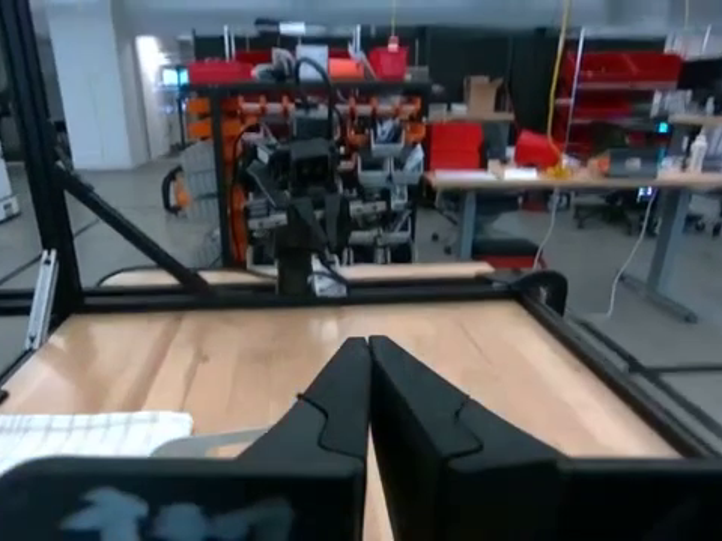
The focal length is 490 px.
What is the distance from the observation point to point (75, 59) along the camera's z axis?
4043mm

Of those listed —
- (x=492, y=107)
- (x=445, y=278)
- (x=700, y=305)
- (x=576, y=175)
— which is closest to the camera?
(x=445, y=278)

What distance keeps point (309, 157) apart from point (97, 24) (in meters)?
4.550

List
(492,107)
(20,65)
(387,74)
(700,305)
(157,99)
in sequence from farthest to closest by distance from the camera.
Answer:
1. (157,99)
2. (492,107)
3. (700,305)
4. (387,74)
5. (20,65)

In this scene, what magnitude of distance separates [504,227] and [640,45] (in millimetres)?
2025

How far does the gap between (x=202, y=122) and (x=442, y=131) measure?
111.6 centimetres

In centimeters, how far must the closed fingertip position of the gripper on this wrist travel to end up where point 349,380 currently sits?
3.0

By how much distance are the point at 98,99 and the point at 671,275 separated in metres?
4.674

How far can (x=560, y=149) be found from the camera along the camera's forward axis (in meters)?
2.335

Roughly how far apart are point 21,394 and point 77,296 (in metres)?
0.216

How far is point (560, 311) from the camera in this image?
784mm

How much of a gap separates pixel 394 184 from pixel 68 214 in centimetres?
153.3

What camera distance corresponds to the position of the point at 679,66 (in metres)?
3.922

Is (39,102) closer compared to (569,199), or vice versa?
(39,102)

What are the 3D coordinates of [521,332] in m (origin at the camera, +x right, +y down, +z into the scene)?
(0.220, 0.087, 0.697)

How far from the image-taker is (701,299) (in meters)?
2.878

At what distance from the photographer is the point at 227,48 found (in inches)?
123.05

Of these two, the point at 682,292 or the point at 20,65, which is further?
the point at 682,292

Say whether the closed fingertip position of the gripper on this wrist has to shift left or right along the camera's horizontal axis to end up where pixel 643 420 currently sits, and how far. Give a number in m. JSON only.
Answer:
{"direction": "right", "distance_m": 0.286}

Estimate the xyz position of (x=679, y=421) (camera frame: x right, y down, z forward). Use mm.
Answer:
(308, 147, 498)

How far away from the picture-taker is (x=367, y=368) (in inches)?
3.36

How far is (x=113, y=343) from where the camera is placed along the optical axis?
623 mm

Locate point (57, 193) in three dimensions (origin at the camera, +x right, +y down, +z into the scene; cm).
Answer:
(-42.2, -10.8, 63.9)

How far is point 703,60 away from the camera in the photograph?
3.808 metres

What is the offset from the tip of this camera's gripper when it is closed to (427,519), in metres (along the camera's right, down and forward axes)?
(0.008, 0.014, -0.044)

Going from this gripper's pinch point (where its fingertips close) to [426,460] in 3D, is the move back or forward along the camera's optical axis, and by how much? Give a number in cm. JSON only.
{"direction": "back", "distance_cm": 4.5}

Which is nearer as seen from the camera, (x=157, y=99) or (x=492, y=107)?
(x=492, y=107)
